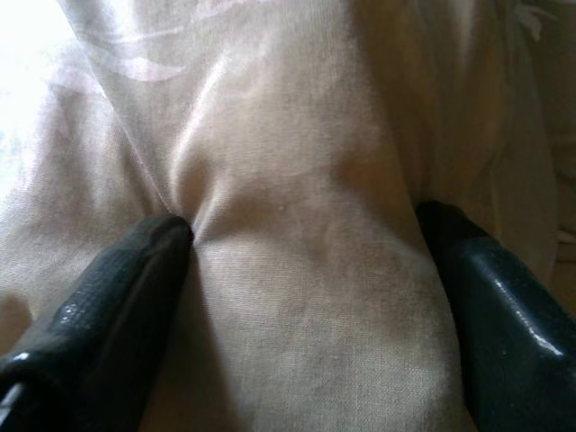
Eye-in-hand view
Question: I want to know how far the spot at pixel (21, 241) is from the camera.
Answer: It's 3.6in away.

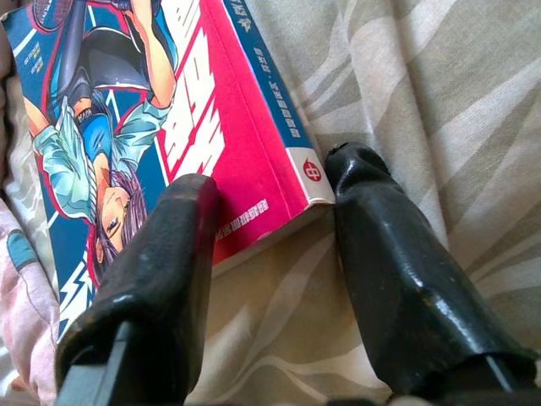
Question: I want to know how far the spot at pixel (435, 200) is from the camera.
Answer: It's 3.2in away.

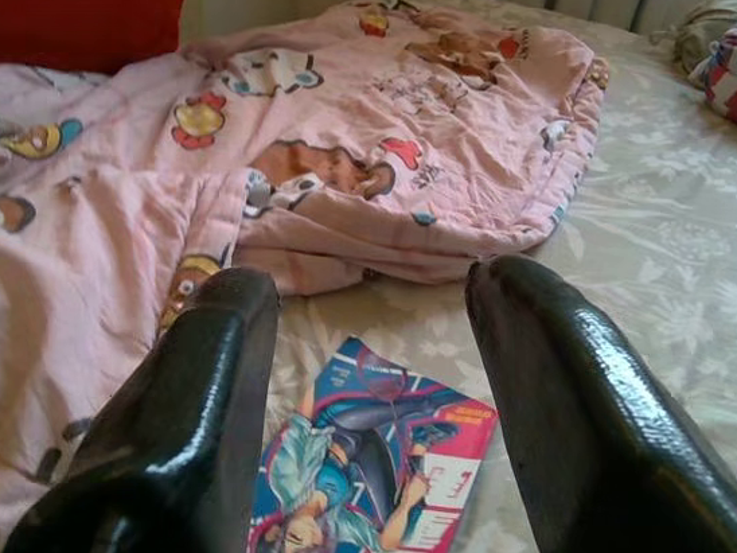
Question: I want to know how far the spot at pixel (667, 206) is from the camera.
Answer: It's 29.0in away.

